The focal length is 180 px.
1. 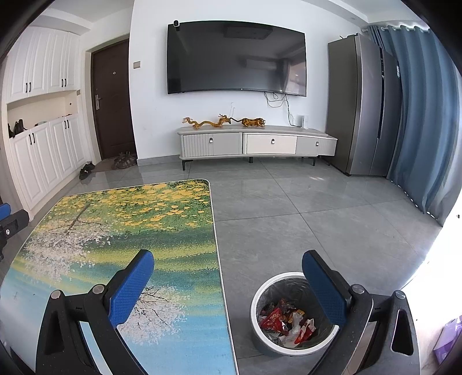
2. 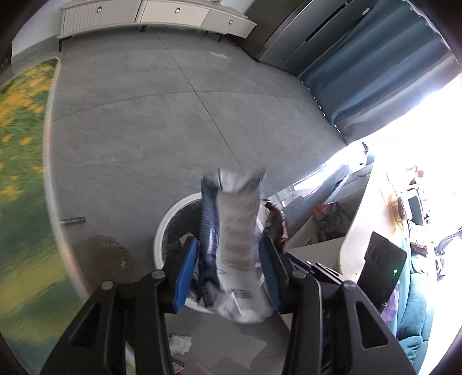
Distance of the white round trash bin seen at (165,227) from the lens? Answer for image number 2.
About 29.4 cm
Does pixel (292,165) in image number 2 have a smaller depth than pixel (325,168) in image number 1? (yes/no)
Yes
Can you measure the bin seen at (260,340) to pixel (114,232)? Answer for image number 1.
About 40.4 cm
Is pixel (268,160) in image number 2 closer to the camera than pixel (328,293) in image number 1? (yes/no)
No
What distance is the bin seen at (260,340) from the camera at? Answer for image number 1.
About 30.8 cm
